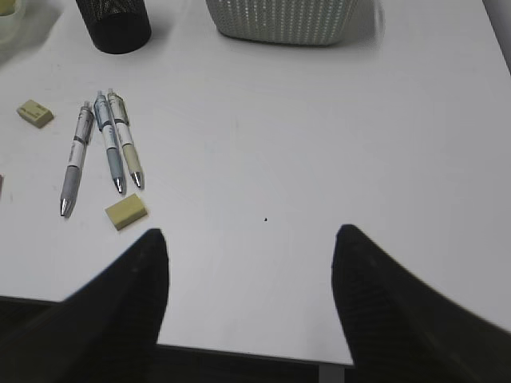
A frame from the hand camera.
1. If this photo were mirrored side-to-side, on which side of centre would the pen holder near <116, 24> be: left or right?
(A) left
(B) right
B
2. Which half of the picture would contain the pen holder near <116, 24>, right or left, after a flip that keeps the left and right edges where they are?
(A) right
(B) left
B
